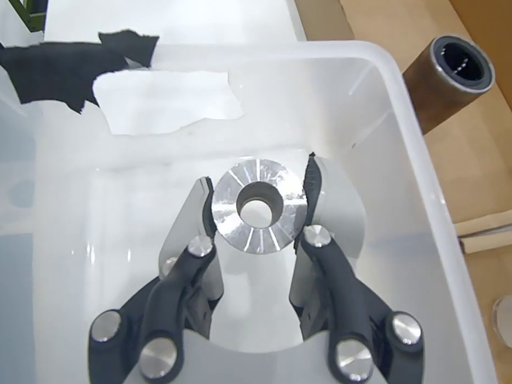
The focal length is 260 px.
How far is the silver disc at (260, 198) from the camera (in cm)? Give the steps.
Actual span ≈ 3.9 cm
Edge pixels: (251, 253), (267, 160)
Apparent span = √((267 − 251)² + (253 − 160)²) = 94 px
Depth = focal length × actual span ÷ apparent span = 260 × 3.9 ÷ 94 = 10.8 cm
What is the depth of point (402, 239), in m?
0.122
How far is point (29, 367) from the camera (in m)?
0.148
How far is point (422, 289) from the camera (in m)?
0.111
